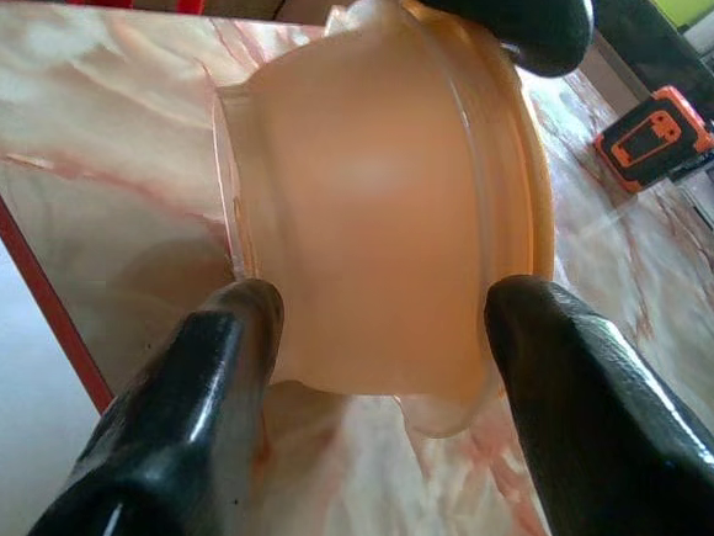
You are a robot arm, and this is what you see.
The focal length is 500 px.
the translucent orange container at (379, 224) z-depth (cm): 11.4
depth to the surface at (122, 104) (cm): 18.5
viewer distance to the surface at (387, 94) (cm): 11.0
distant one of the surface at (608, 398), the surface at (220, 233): surface at (220, 233)
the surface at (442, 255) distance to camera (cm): 11.0
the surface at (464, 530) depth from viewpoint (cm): 18.4
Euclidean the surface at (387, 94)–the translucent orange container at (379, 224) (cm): 3.0
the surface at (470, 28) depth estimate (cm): 10.9
